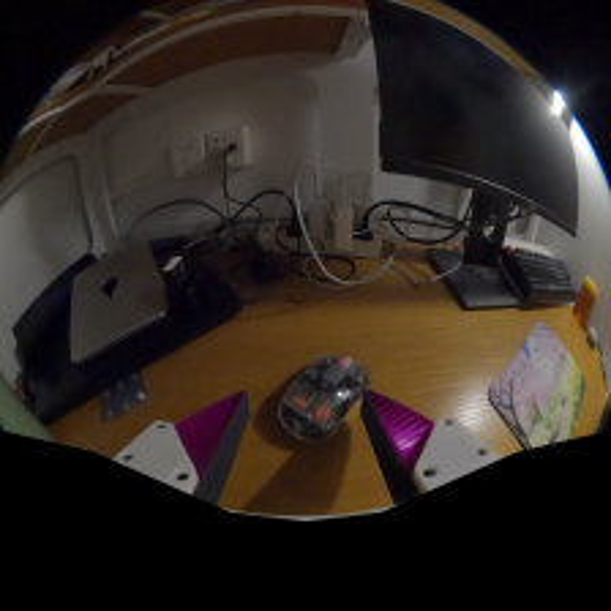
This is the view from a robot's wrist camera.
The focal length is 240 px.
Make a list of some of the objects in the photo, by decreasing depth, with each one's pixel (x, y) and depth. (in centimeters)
1. white power strip: [372, 246], 42.4 cm
2. white charging cable: [380, 271], 39.5 cm
3. white wall socket: [189, 156], 38.1 cm
4. white wall socket: [219, 140], 36.8 cm
5. transparent computer mouse: [325, 391], 19.3 cm

